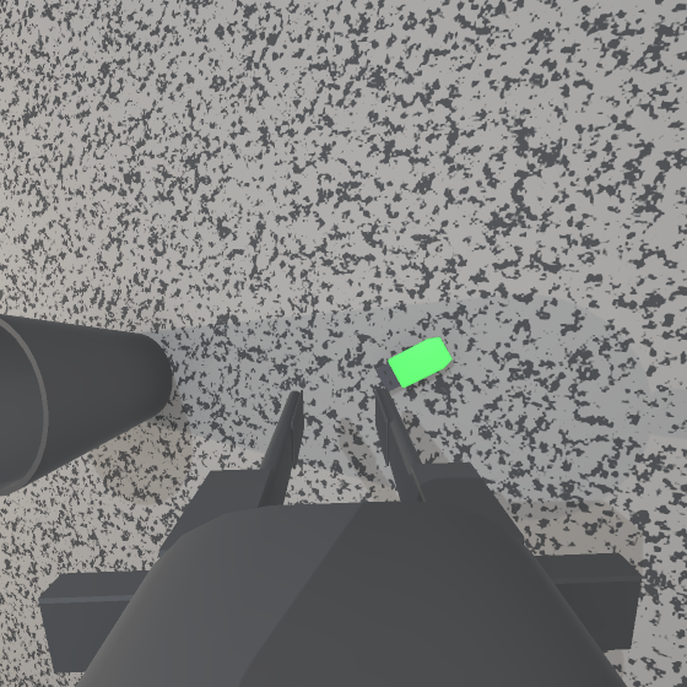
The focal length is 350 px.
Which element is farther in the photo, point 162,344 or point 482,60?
point 162,344

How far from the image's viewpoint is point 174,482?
24.7cm

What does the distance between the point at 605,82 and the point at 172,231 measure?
9.84 inches

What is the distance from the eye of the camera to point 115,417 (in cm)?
19.6

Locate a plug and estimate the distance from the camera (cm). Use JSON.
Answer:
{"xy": [415, 363], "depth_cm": 18.6}

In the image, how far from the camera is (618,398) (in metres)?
0.168

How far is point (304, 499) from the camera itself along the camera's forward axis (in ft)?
0.719

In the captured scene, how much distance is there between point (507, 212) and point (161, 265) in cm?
21.6

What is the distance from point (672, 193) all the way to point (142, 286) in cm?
30.1

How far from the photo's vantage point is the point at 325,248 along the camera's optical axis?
0.205 metres

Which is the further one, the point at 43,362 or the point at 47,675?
the point at 47,675

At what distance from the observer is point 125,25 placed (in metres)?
0.235

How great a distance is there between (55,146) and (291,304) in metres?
0.222

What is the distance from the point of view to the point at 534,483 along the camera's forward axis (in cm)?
18.1

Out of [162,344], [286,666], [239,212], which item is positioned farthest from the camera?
[162,344]

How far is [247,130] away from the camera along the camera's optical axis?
0.703 feet

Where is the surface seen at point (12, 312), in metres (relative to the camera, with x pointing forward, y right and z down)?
(0.282, -0.265, -0.025)

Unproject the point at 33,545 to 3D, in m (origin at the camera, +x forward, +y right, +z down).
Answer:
(0.292, -0.258, 0.168)

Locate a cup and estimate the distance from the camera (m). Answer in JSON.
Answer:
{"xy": [75, 390], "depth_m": 0.168}
